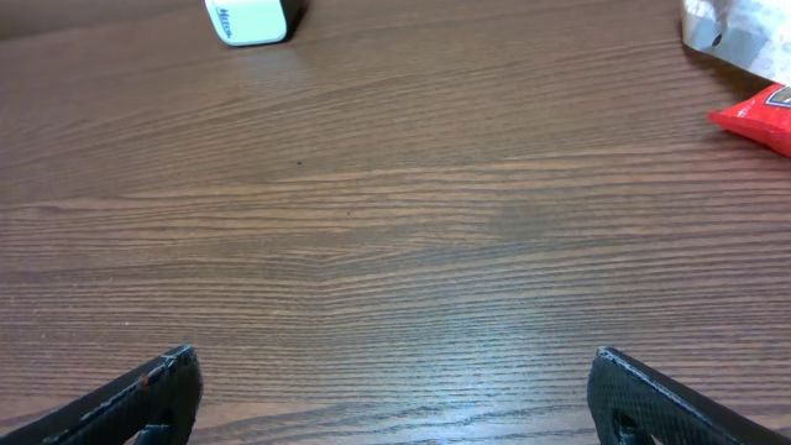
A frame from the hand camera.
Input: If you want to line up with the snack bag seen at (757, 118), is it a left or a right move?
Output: right
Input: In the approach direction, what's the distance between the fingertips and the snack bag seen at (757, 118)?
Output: 16.6 centimetres
